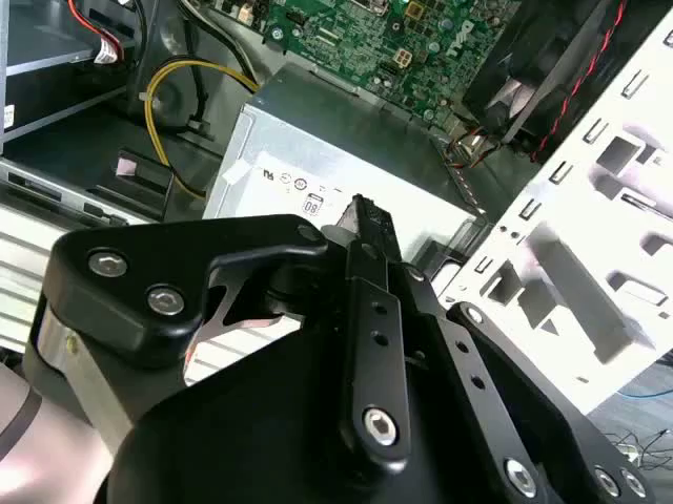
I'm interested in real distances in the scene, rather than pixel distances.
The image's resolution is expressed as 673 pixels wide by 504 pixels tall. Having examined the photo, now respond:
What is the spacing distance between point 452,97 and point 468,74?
20 mm

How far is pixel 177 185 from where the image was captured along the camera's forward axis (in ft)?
0.93

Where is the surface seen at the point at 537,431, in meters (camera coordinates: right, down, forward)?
(0.046, 0.041, 0.093)

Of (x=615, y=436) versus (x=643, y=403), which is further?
(x=615, y=436)

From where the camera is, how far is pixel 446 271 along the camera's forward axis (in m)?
0.23

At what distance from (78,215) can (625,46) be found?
0.27 metres

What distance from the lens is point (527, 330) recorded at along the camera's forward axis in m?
0.47

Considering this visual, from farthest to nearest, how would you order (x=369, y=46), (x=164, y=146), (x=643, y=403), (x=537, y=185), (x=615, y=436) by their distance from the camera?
(x=615, y=436), (x=643, y=403), (x=164, y=146), (x=369, y=46), (x=537, y=185)

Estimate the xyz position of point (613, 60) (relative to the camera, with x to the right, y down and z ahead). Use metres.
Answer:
(0.117, -0.079, 0.173)

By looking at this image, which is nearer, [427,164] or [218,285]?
[218,285]

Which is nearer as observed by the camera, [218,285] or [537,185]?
[218,285]

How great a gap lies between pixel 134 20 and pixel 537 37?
0.28 m

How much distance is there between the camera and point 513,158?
0.23 metres

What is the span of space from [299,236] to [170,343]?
50mm

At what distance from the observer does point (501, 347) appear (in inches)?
4.36

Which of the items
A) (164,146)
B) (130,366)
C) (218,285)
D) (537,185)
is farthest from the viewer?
(164,146)

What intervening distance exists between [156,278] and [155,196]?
0.541 feet

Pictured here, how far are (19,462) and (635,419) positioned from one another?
2252mm

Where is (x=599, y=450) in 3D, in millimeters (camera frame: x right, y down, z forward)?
(55, 42, 85)

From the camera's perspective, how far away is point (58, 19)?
0.877ft

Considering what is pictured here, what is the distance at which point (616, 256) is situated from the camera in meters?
0.41

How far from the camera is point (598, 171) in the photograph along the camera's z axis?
361 millimetres

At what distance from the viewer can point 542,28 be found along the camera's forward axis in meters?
0.21
